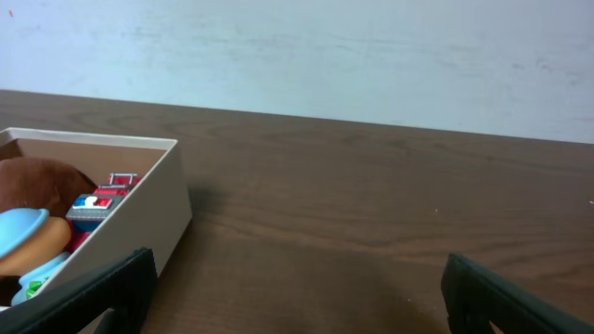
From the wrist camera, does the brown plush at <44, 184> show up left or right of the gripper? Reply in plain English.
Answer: To center on the brown plush at <44, 184>, the arm must translate left.
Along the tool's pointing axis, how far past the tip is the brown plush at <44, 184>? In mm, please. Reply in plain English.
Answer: The forward offset of the brown plush at <44, 184> from the gripper's fingertips along the tool axis is 160 millimeters.
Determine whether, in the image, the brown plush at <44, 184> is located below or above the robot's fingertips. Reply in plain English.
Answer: In the image, the brown plush at <44, 184> is above the robot's fingertips.
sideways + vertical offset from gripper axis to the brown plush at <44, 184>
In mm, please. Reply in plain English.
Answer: The sideways and vertical offset from the gripper's axis to the brown plush at <44, 184> is 223 millimeters left and 53 millimeters down.
